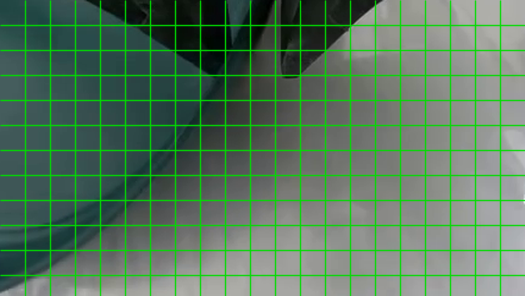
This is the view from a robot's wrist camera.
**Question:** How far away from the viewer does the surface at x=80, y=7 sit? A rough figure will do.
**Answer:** 6 in or so.

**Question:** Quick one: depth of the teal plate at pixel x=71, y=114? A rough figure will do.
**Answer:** Somewhere near 6 in.

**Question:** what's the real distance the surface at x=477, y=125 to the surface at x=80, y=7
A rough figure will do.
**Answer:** Looks like 6 in.

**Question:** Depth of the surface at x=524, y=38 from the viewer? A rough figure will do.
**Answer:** The surface at x=524, y=38 sits about 4 in away.

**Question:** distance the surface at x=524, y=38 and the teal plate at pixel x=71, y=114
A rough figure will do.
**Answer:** Straight line: 6 in.

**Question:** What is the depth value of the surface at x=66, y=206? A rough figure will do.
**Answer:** The depth is 5 in.

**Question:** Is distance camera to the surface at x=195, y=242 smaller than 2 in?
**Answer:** Nope.

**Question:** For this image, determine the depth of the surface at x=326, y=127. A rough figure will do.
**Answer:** I'd say 4 in.

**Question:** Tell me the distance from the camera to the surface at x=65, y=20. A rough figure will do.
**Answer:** 6 in, roughly.

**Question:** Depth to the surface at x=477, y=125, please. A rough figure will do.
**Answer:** It's 4 in away.

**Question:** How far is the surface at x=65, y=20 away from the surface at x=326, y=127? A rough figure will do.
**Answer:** Around 4 in, point to point.

